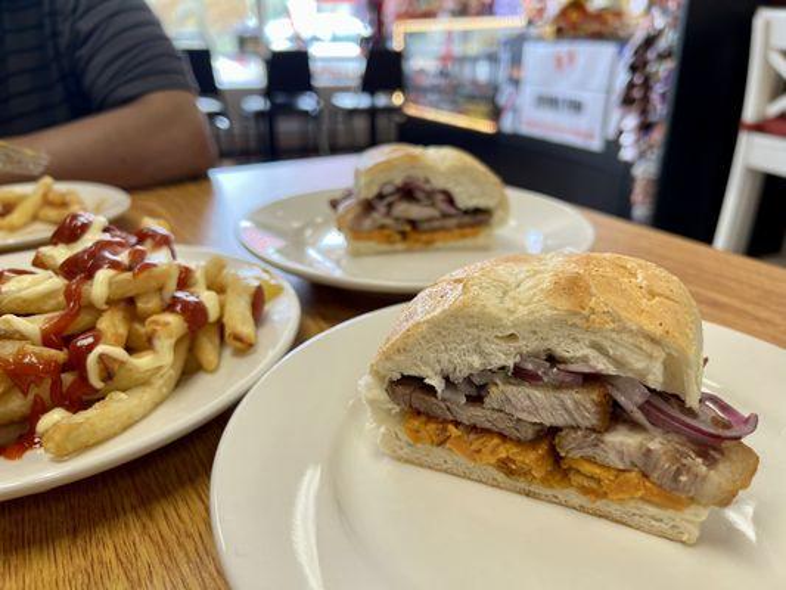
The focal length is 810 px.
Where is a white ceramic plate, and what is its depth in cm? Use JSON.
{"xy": [397, 273], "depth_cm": 46.8}
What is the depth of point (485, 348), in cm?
29.1
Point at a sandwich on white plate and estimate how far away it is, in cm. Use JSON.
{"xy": [564, 390], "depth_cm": 28.5}
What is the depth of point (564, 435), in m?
0.288
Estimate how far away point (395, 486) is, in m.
0.283
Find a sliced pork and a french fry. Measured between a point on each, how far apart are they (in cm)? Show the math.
Sliced pork: pixel (667, 459), depth ≈ 27.2 cm
French fry: pixel (114, 410), depth ≈ 27.5 cm
Offset in the image plane ≈ 18.8 cm
Depth offset = 27.5 - 27.2 = 0.3 cm
Total distance = sqrt(offset in the image plane^2 + depth offset^2) = sqrt(18.8^2 + 0.3^2) = 18.8 cm
